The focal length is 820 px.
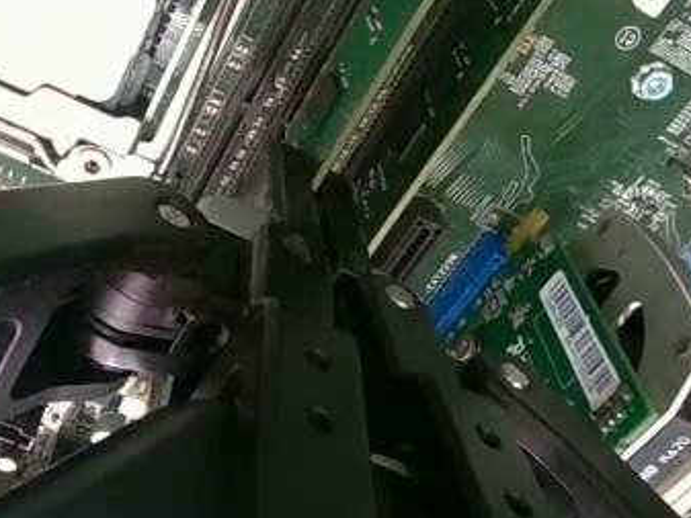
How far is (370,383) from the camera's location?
0.375 ft

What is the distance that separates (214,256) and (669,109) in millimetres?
111

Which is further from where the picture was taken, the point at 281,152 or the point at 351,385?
the point at 281,152

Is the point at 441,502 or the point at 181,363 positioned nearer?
the point at 441,502

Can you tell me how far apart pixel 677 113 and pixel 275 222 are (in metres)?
0.099

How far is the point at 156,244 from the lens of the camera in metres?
0.108

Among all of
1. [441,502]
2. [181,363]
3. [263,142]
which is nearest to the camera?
[441,502]

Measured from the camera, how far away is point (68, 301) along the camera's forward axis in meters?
0.106

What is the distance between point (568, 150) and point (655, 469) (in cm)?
7.4

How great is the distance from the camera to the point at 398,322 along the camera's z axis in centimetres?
12.5

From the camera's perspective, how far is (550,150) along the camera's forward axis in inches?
7.32

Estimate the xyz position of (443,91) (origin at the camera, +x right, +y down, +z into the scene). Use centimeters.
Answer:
(1.8, -3.2, 15.8)

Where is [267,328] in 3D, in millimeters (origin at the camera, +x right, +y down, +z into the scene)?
(-9, 8, 97)

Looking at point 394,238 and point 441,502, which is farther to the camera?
point 394,238

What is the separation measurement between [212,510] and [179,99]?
11.3cm

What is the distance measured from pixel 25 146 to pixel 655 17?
0.441 feet

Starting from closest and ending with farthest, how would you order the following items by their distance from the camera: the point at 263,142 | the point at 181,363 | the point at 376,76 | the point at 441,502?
the point at 441,502
the point at 181,363
the point at 376,76
the point at 263,142

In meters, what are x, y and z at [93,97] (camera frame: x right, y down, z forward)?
(-0.053, -0.034, 0.165)

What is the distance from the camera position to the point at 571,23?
17.0 centimetres

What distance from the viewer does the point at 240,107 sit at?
17.3cm

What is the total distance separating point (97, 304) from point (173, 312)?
0.011m

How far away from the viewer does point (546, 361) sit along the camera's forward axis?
160 millimetres

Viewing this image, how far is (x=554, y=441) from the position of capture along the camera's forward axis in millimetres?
116
